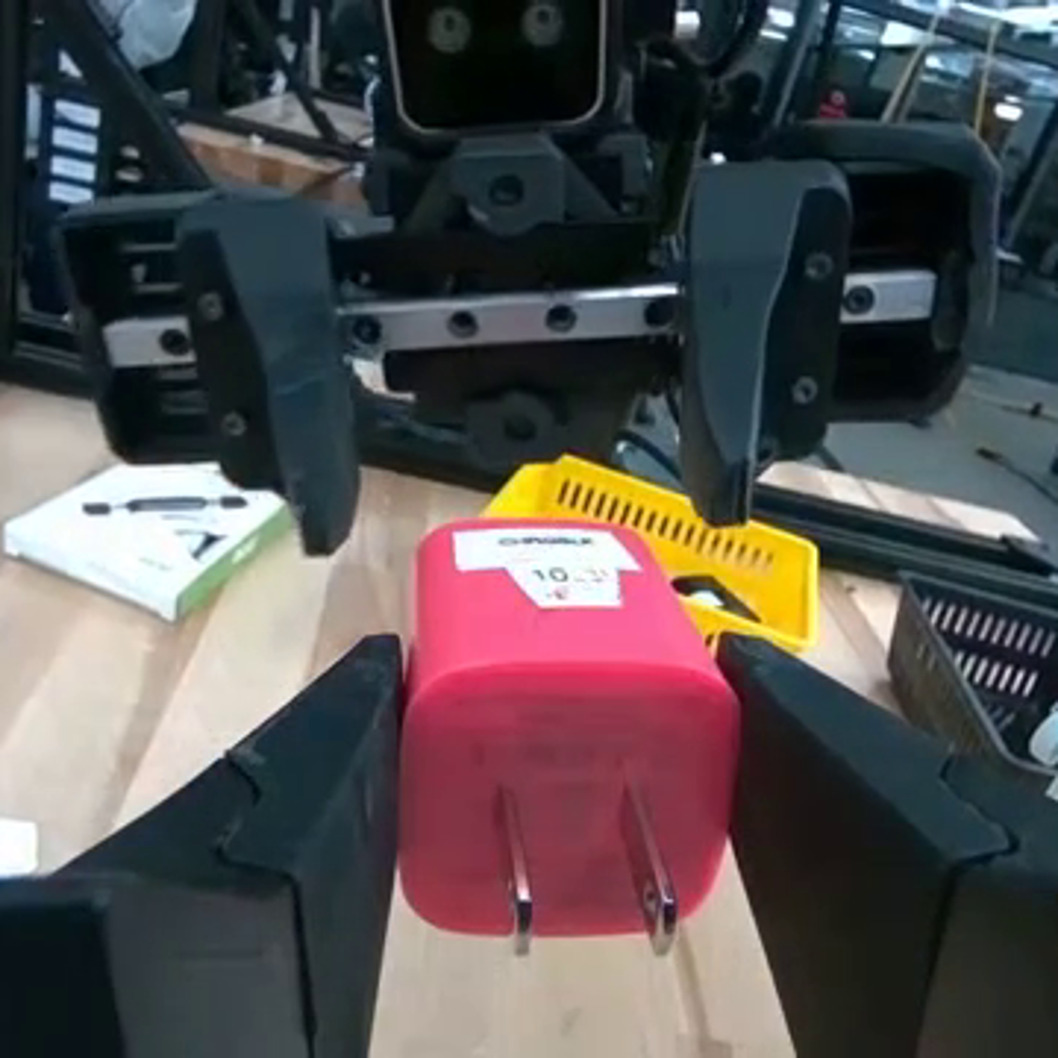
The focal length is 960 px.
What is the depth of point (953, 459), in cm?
364.0
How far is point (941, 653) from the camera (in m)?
0.428
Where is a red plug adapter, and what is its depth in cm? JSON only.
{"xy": [571, 706], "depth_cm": 8.9}
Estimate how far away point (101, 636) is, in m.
0.373
